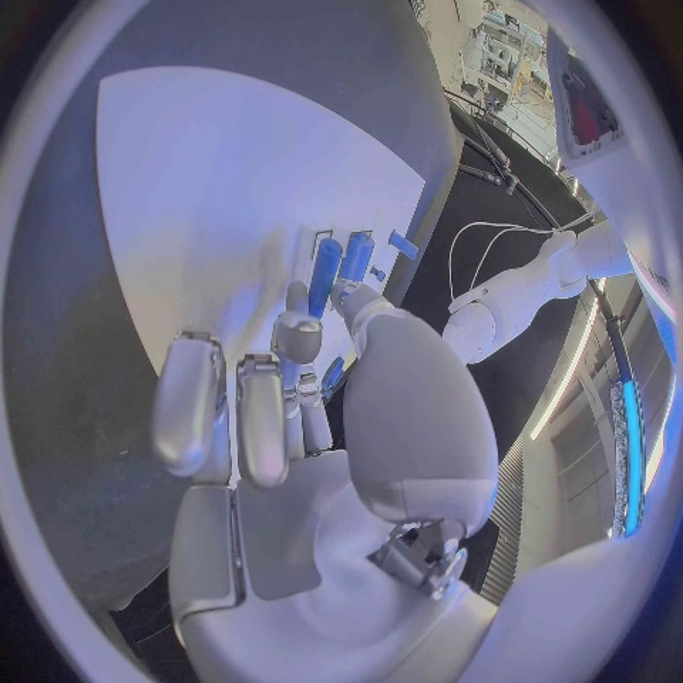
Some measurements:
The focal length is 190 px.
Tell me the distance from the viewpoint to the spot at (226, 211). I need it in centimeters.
~7.7 centimeters
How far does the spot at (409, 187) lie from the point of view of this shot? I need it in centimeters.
~23.4 centimeters
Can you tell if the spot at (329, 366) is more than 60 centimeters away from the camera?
no
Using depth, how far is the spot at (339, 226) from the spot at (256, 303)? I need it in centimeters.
~8.8 centimeters
